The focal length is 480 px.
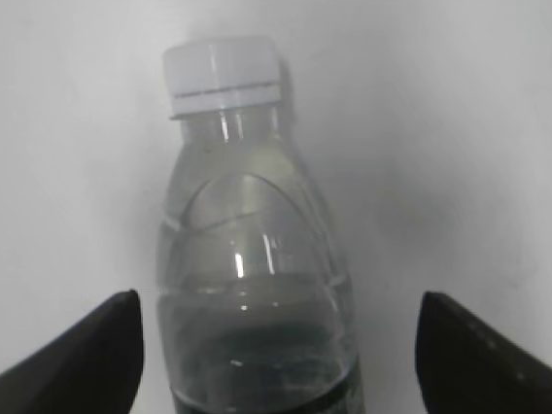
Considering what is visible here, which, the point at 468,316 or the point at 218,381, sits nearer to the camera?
the point at 468,316

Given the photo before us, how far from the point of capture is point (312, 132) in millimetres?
165

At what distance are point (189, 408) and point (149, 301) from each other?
5.4 centimetres

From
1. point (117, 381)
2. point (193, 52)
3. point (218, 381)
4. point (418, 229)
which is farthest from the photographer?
point (418, 229)

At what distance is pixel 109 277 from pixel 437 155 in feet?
0.41

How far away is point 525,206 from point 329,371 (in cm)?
9.7

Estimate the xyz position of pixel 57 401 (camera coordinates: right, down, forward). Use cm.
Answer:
(-3.5, 3.2, 7.8)

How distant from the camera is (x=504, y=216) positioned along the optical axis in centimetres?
17.5

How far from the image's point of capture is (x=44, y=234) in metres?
0.17

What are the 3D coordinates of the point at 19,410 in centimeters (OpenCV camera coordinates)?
(-3.7, 3.0, 7.0)

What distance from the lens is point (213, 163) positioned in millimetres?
153

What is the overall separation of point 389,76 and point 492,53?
3.5cm

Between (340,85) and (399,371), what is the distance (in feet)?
0.37

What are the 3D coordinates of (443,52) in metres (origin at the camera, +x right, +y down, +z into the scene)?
(0.056, -0.051, 0.160)

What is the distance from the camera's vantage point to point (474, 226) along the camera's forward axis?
17.6 centimetres

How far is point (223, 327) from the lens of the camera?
5.18 inches

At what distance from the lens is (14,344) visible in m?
0.18

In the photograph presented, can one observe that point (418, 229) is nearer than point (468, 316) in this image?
No

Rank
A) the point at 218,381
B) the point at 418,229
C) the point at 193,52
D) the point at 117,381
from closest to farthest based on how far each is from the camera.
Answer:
the point at 117,381 → the point at 218,381 → the point at 193,52 → the point at 418,229

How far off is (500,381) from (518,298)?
0.12 meters

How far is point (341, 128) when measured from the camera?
0.17 metres

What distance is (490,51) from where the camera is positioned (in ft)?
0.53

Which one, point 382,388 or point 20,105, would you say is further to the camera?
point 382,388
